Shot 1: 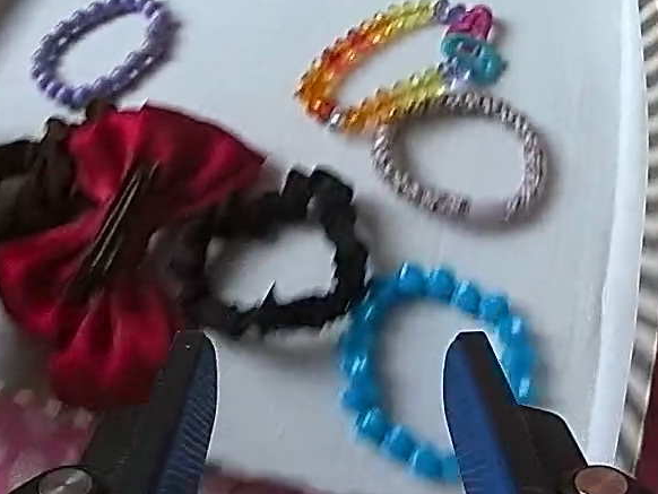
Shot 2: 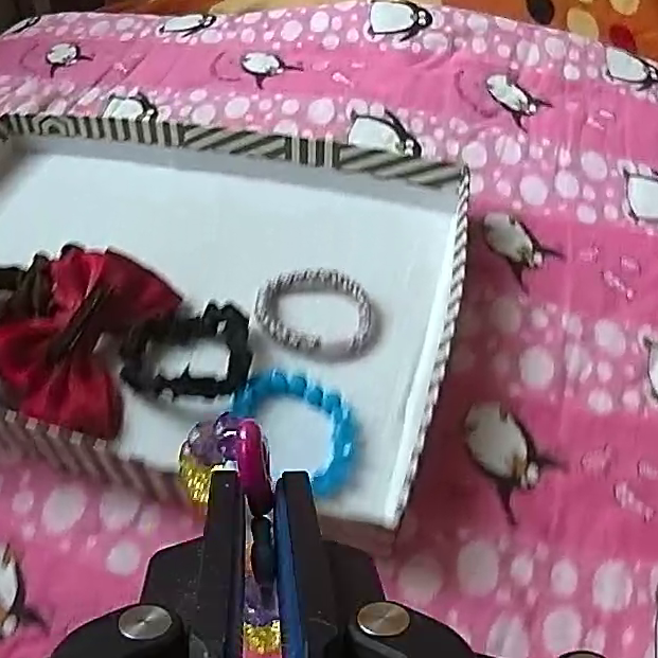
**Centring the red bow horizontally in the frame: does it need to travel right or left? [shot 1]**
Right.

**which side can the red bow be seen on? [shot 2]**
Left.

